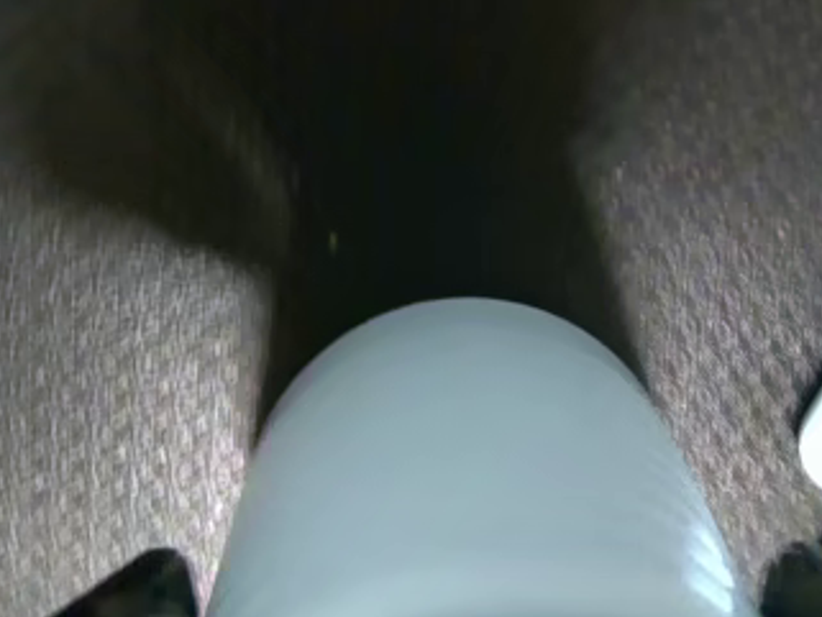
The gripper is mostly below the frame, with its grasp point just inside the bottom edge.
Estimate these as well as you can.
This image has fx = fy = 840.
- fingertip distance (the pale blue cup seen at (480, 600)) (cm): 3.2
